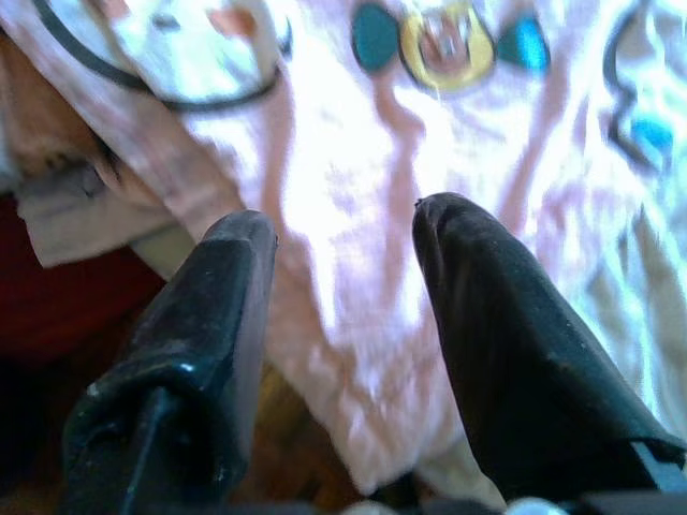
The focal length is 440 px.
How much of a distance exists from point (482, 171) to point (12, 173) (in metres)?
0.32

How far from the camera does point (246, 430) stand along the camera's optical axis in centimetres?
7.0

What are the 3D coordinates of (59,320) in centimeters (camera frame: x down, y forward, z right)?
(12.1, 77.6, -51.1)

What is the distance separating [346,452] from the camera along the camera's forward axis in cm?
29.3

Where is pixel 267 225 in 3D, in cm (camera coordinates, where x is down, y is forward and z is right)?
(-0.6, 8.9, -1.5)

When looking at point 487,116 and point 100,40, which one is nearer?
point 100,40

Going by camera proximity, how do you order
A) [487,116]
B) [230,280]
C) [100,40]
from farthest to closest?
[487,116] > [100,40] > [230,280]

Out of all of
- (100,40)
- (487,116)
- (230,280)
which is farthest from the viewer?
(487,116)

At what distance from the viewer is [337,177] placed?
28.7 cm

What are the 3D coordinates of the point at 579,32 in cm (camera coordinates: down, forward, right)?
(-15.7, 29.8, 17.0)

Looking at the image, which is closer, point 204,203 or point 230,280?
point 230,280

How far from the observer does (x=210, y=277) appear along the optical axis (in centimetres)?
6.4

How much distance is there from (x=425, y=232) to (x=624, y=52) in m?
0.31

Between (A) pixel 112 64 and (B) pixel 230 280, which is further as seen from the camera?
(A) pixel 112 64

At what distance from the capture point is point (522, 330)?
0.06 metres

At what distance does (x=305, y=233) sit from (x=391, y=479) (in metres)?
0.17

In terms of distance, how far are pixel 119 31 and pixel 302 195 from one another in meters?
0.14

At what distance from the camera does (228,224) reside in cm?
8.1

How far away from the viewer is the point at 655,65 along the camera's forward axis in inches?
11.64

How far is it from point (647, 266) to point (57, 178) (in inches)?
16.63

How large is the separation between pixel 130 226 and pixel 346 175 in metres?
0.18

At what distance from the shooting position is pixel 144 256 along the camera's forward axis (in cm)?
36.3

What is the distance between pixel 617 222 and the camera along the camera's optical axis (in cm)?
27.4
